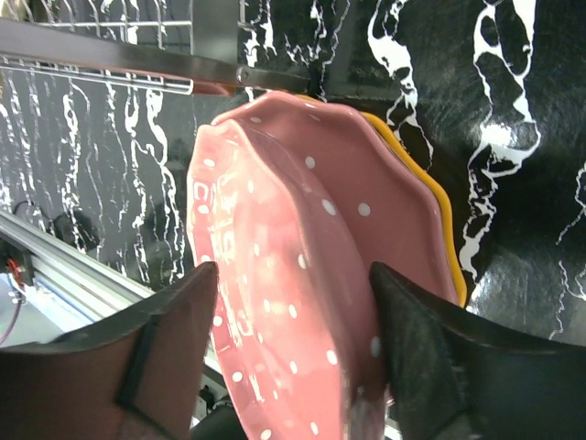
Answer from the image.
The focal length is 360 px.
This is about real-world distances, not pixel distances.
The spot at pixel (x=308, y=294) to the spot at pixel (x=103, y=42), how far?
I get 11.4 cm.
I need to know: is the spot at pixel (x=407, y=409) nearer the camera than the spot at pixel (x=55, y=135) is?
Yes.
Is the spot at pixel (x=308, y=294) farther from the camera than the spot at pixel (x=25, y=131), or is it the other way around?
The spot at pixel (x=25, y=131), by depth.
How far do you reckon the spot at pixel (x=183, y=342) is from the spot at pixel (x=25, y=131)?
56.2 cm
Tell me how far into the scene the spot at pixel (x=103, y=42) sits, measured from the camera.
Roughly 12.5 cm from the viewpoint.
Please tell me the depth of the spot at pixel (x=339, y=346) as seen from the camera.
Somewhere near 11.5 cm.
How far does the camera sit from the spot at pixel (x=183, y=342)?
10.5 cm from the camera.
Estimate the real-world distance between the spot at pixel (x=55, y=135) and the spot at pixel (x=339, y=346).
I'd say 49.1 cm.
